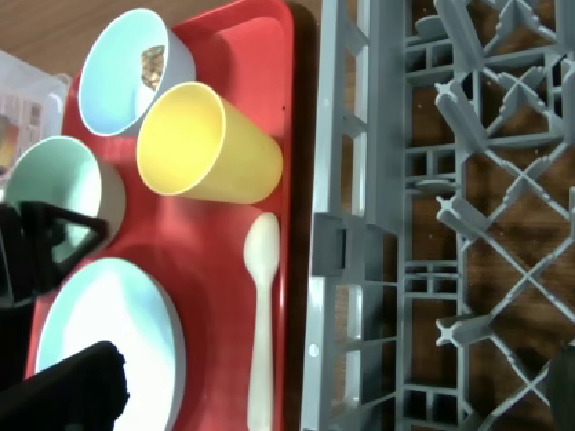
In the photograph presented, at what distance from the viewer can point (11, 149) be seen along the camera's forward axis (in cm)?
33.1

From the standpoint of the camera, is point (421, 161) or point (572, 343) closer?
point (572, 343)

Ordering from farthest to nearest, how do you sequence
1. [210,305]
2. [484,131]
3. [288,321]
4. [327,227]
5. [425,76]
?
1. [210,305]
2. [288,321]
3. [425,76]
4. [484,131]
5. [327,227]

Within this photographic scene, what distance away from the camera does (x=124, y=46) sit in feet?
1.406

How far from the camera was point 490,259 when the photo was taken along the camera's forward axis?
24.8 cm

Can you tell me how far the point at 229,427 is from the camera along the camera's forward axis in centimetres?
33.5

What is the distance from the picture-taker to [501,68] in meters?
0.254

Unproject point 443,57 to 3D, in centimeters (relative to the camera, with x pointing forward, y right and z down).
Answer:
(28.0, 10.2, -10.4)

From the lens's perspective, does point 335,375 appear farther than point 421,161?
No

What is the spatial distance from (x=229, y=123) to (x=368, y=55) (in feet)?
0.307

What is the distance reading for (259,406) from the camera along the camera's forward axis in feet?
1.031

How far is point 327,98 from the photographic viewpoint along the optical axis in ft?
0.703

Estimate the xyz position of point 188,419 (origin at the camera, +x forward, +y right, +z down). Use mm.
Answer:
(358, -75, 157)

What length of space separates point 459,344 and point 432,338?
0.092 metres

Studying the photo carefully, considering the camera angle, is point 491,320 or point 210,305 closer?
point 491,320

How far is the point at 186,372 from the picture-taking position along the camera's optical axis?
1.202ft

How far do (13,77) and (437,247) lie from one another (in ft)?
1.498

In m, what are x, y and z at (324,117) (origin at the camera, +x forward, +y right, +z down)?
(0.213, 0.018, -0.047)

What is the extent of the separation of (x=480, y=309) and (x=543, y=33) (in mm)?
163

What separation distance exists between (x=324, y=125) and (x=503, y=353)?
0.151m

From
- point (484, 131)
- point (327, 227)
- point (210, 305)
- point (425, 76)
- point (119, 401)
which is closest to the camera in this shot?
point (119, 401)

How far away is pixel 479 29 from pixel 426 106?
0.191 ft

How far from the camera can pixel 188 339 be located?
1.220 ft
